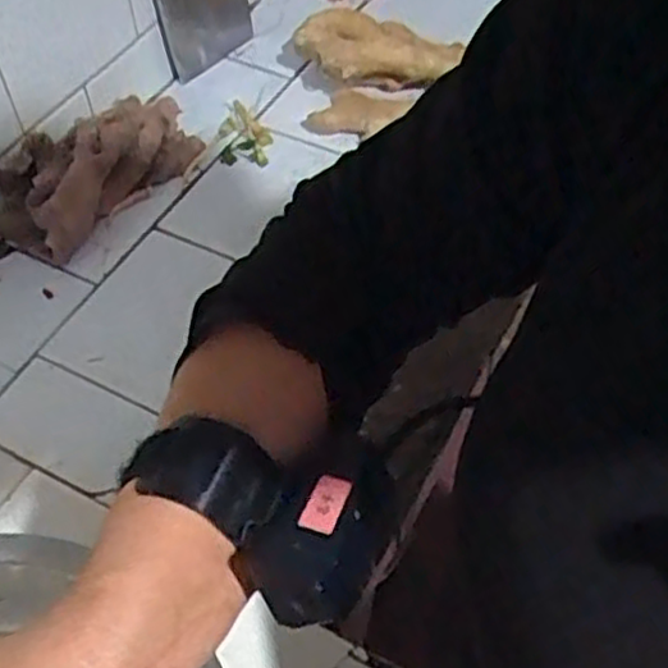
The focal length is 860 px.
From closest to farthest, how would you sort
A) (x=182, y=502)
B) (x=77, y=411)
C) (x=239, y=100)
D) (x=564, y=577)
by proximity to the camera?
(x=564, y=577), (x=182, y=502), (x=77, y=411), (x=239, y=100)

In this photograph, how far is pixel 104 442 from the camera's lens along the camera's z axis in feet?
1.96

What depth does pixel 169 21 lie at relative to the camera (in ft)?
2.55

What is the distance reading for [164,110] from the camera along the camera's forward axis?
2.449ft

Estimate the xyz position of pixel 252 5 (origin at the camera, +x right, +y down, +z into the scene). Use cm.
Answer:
(-8.1, -32.8, 87.3)

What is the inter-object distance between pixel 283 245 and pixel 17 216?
40.5cm

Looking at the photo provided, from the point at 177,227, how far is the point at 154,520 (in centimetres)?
46.2

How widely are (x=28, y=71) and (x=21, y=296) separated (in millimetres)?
175

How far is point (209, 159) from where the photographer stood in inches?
29.82

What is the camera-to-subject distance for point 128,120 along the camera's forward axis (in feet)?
2.44

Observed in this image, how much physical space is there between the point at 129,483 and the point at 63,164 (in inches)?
17.97

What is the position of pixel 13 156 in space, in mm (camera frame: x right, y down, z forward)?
(-254, -140, 685)

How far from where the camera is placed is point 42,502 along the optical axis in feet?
1.91

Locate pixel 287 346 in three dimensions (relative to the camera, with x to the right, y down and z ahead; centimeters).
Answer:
(-1.8, 0.5, 33.3)

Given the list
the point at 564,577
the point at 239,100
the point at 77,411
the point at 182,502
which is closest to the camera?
the point at 564,577

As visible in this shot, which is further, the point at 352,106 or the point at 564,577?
the point at 352,106

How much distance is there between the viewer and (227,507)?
308 mm

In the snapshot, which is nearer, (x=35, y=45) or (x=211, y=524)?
(x=211, y=524)

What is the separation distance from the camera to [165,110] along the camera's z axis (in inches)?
29.38

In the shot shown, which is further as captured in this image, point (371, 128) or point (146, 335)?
point (371, 128)

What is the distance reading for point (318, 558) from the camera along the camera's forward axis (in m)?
0.29

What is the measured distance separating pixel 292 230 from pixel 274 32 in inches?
21.64

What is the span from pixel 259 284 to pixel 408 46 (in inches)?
18.37
